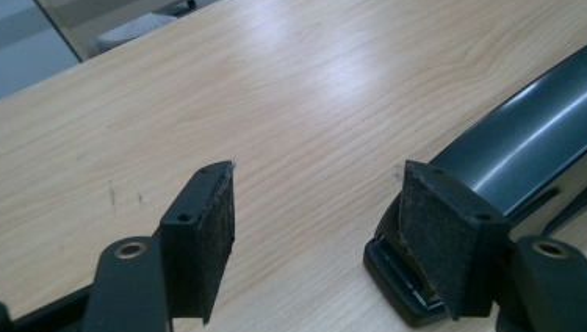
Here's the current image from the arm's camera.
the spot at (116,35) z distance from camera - 171 cm.
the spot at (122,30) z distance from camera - 173 cm.
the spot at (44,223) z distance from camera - 26 cm.
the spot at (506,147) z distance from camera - 15 cm.
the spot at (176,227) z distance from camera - 7 cm.
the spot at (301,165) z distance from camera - 25 cm.
